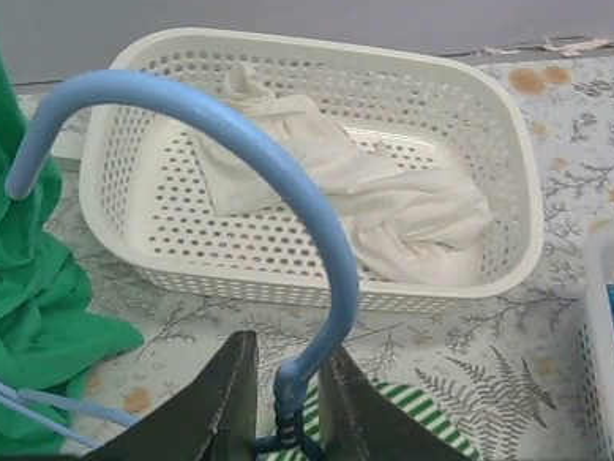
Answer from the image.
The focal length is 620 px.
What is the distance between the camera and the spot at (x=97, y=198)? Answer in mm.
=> Around 450 millimeters.
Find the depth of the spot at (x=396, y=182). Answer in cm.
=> Around 52.2 centimeters.
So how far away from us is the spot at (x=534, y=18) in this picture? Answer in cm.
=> Around 71.6 centimeters.
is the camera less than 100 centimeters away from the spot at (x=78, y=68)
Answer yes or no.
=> Yes.
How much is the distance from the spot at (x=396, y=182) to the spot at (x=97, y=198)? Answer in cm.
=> Around 23.9 centimeters.
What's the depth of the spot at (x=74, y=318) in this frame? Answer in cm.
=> Around 46.1 centimeters.
